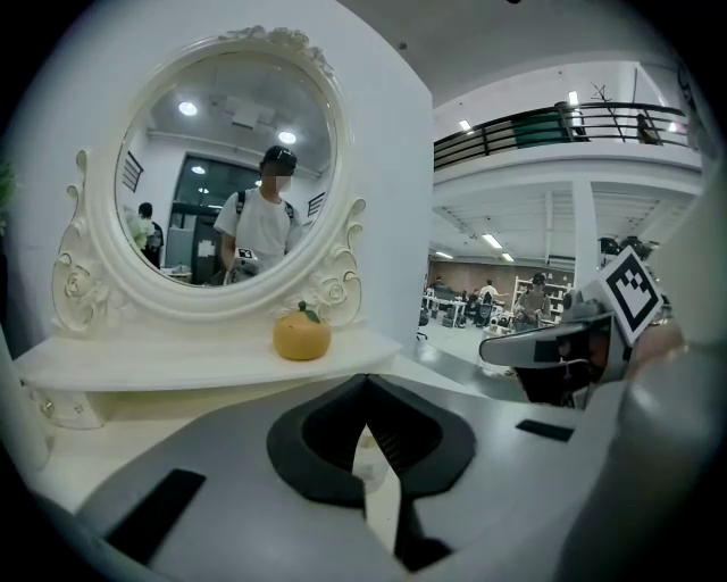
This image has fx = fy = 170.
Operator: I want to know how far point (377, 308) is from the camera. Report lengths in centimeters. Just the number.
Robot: 51.7
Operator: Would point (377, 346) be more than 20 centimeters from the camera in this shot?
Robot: Yes.
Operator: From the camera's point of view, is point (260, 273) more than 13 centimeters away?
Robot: Yes.
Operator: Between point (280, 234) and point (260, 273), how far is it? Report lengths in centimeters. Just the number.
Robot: 9.2
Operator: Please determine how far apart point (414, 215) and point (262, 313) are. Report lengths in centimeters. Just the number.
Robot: 56.3
